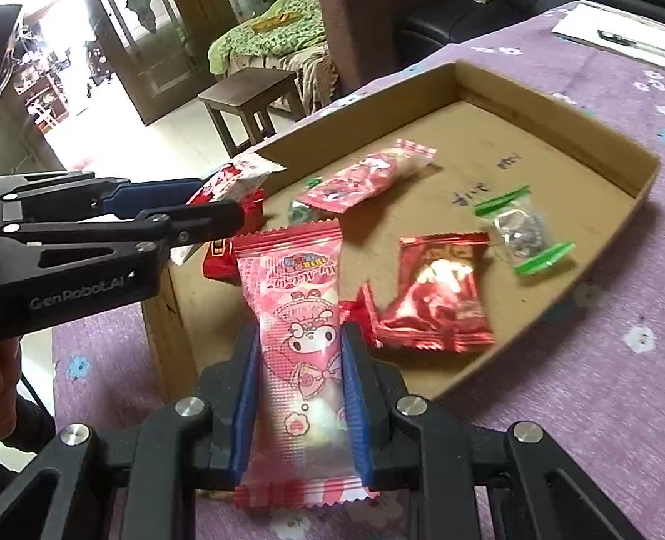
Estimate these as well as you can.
The range from the camera to the spot at pixel (192, 54) is 258.1 centimeters.
In camera coordinates, the spot at pixel (468, 180) has a depth of 24.4 centimeters.
Out of the pink cartoon snack packet at (300, 342) and the spot at pixel (84, 16), closest to the camera is the pink cartoon snack packet at (300, 342).
The camera is separated from the spot at pixel (315, 427) by 10.0 centimeters.
How much farther the spot at pixel (119, 44) is than the spot at pixel (382, 533) from the camera: 205.7 centimeters.
